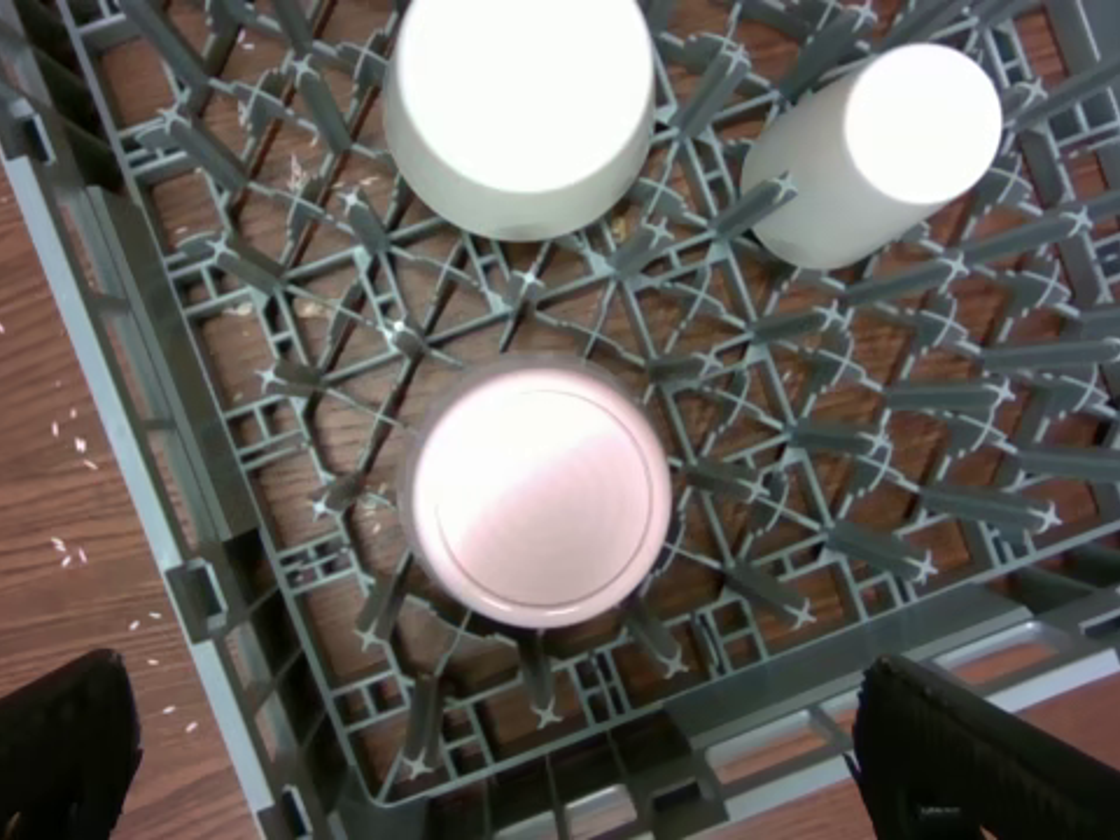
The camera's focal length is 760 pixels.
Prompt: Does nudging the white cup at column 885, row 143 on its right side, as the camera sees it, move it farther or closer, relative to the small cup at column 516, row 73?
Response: Closer

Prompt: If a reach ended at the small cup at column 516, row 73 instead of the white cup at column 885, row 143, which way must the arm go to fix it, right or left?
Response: Right

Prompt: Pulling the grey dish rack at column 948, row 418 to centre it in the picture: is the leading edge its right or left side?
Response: Left

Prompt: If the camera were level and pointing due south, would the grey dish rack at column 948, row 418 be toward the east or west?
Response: West

